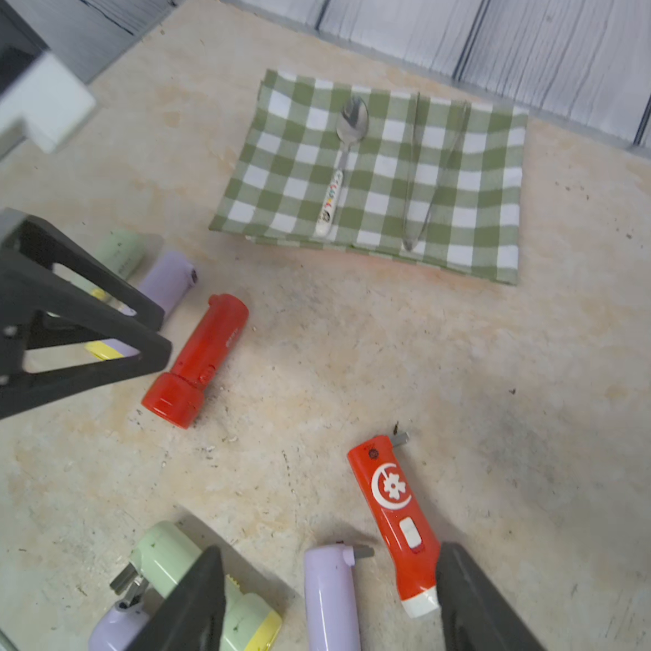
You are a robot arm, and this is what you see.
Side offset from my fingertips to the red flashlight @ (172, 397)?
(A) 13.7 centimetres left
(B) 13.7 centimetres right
A
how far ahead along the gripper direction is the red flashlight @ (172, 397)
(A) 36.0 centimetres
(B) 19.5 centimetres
B
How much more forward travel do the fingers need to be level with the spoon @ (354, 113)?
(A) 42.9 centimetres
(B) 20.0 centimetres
A
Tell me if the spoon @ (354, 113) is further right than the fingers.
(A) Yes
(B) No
A
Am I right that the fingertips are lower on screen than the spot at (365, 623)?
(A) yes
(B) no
B
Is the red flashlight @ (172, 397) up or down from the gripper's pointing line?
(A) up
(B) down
B
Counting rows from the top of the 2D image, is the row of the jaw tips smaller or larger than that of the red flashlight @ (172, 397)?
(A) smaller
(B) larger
B
